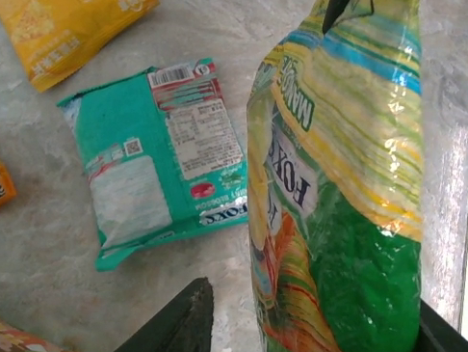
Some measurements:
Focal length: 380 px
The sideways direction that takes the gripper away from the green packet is right.
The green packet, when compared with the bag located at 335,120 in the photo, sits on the left.
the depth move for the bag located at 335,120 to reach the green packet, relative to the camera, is farther
